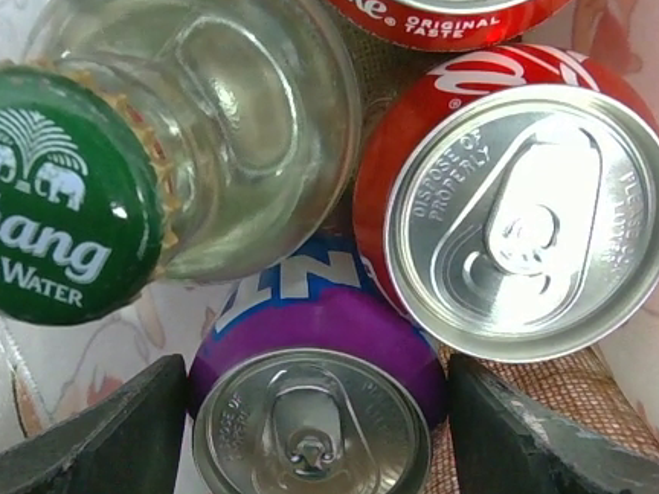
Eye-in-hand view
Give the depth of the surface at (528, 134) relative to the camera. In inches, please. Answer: about 4.1 inches
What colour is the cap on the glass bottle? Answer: The bottle cap is green.
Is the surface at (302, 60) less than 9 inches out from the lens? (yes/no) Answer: yes
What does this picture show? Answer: It shows a close-up of drink cans and a glass bottle, with a gripper's dark fingers around one of the cans.
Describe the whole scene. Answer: Several drinks are seen from close up and mostly from above: a clear glass bottle with a green cap, two red cans, and a purple and blue can. They rest on a pale surface with a faint floral pattern, with some brown woven material showing between and beside them. The dark fingers of a gripper reach in at the bottom, on either side of the purple and blue can.
